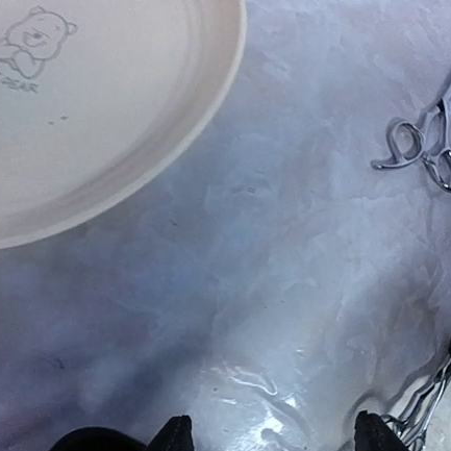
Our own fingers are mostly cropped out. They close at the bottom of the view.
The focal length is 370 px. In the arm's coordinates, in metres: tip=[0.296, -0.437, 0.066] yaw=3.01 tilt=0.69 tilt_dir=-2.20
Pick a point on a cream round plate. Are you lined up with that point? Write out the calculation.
Cream round plate: at (93, 134)
Where the gripper would land if it went straight down: (224, 390)
Error right in the picture ~ -0.057 m
Error up in the picture ~ 0.103 m
Picture right, in the arm's axes = (cos(yaw), sin(yaw)) = (cos(3.01), sin(3.01)) = (-0.991, 0.131)
Picture up, in the arm's axes = (-sin(yaw), cos(yaw)) = (-0.131, -0.991)
Move = error right * picture right + error up * picture up = -0.057 * (-0.991, 0.131) + 0.103 * (-0.131, -0.991) = (0.043, -0.110) m
Goal = tip + move = (0.296, -0.437) + (0.043, -0.110) = (0.339, -0.547) m
Length of the move = sqrt(0.043**2 + (-0.110)**2) = 0.118 m
Lined up (within 0.02 m)? 0.118 >= 0.02, so no
